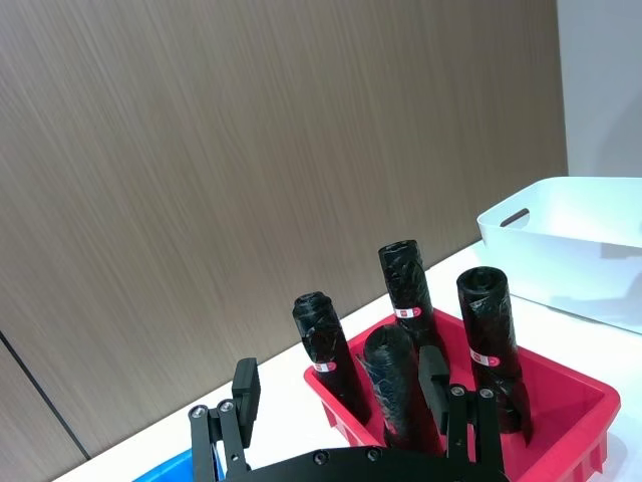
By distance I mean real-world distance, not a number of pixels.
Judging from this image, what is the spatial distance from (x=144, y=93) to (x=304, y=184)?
0.238 m

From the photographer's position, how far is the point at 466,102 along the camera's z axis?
2.271ft

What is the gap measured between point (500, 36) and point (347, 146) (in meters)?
0.365

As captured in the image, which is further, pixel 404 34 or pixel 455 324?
pixel 404 34

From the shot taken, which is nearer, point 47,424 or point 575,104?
point 47,424

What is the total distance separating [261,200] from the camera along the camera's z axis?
1.842 ft

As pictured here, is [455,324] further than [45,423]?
No

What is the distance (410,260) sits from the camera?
437mm

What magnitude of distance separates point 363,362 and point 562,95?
780mm

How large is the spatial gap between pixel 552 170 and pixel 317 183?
1.816 ft

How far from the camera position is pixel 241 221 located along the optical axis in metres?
0.554

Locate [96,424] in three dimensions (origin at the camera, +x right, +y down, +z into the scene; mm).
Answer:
(-295, 247, 511)

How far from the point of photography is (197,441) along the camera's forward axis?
156mm

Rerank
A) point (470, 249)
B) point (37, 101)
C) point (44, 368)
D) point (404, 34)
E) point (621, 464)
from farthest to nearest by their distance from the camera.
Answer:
1. point (470, 249)
2. point (404, 34)
3. point (44, 368)
4. point (37, 101)
5. point (621, 464)

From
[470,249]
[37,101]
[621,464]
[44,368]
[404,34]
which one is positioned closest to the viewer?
[621,464]

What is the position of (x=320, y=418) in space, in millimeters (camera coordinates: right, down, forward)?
(-3, 221, 476)

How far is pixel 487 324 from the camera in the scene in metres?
0.331

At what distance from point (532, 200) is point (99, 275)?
0.647m

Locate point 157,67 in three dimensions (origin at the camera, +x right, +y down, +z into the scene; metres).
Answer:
(-0.200, -0.203, 0.475)

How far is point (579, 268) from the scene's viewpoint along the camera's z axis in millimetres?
458

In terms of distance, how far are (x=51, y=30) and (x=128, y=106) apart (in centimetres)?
10.2

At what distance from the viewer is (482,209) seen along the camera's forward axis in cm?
76.1

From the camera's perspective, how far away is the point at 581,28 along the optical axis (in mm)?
724
